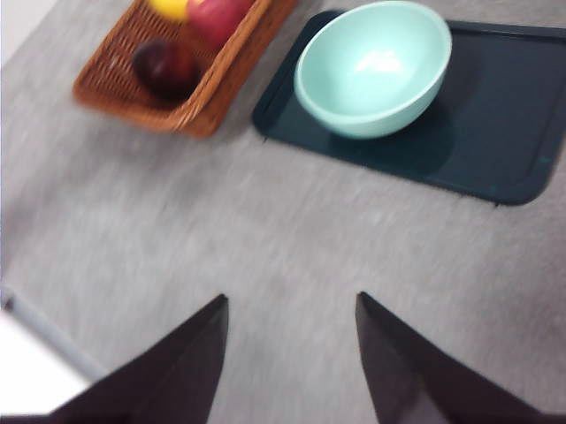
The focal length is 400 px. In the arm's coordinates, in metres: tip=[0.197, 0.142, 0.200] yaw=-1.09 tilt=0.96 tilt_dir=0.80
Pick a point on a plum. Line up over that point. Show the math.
Plum: pixel (165, 67)
Spot straight below the gripper: (397, 380)
Error right in the image ≈ -0.185 m
Error up in the image ≈ 0.298 m
Image right, in the arm's axes = (cos(yaw), sin(yaw)) = (cos(-1.09), sin(-1.09)) = (0.462, -0.887)
Image up, in the arm's axes = (-sin(yaw), cos(yaw)) = (0.887, 0.462)
Move = error right × image right + error up × image up = -0.185 × (0.462, -0.887) + 0.298 × (0.887, 0.462) = (0.179, 0.302) m
Target = tip + move = (0.197, 0.142) + (0.179, 0.302) = (0.376, 0.444) m
Distance to move = √(0.179² + 0.302²) = 0.351 m
Lined up before the move (within 0.02 m)? 0.351 ≥ 0.02, so no
